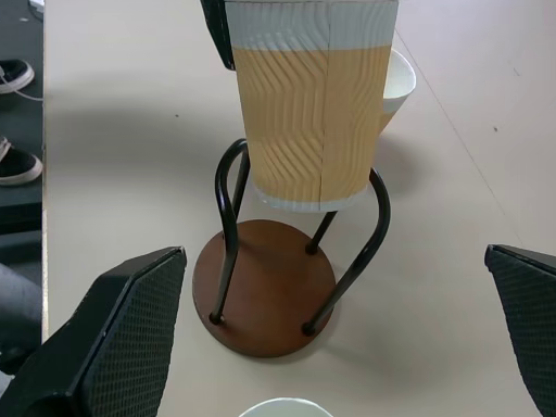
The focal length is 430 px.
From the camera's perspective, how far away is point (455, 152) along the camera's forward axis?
0.439 metres

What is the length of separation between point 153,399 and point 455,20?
2.099ft

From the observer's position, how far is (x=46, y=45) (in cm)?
40.6

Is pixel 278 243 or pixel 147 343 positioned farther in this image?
pixel 278 243

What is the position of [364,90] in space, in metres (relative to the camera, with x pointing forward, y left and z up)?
(0.170, -0.034, 0.047)

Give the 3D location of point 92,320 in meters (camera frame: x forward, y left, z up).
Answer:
(0.067, 0.029, -0.018)

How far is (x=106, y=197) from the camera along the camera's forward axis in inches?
13.14

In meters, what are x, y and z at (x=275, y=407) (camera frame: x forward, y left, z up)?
(0.209, 0.001, -0.098)

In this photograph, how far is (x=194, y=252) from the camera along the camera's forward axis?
32.3cm

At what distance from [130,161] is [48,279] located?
0.113m

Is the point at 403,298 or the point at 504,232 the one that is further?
the point at 504,232

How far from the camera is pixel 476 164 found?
436mm

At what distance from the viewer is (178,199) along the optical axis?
34.4 centimetres

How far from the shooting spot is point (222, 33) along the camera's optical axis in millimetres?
183

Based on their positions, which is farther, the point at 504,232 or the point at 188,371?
the point at 504,232

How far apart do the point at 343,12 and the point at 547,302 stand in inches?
4.54

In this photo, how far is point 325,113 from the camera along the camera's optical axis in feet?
0.559

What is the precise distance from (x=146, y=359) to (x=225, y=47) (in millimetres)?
144

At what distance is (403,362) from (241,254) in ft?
0.465

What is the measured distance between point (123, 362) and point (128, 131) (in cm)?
33.2

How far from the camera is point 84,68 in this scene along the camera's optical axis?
39.9 centimetres

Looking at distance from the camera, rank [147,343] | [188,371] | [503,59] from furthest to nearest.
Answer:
[503,59] → [188,371] → [147,343]

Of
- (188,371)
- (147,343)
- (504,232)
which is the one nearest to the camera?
(147,343)
